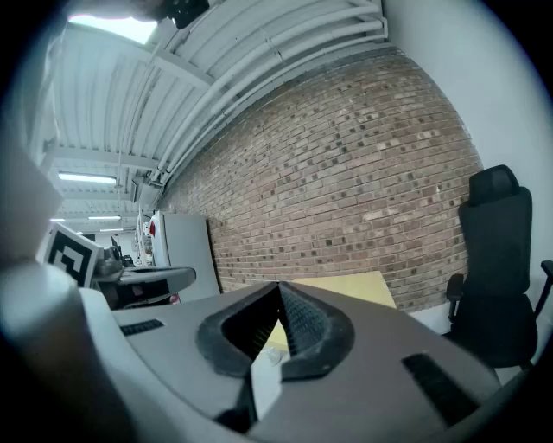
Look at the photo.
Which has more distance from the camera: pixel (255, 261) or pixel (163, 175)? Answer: Pixel (163, 175).
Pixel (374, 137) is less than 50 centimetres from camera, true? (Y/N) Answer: N.
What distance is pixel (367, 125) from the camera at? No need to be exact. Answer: Roughly 69 centimetres.
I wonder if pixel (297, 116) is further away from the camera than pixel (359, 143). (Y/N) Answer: Y.
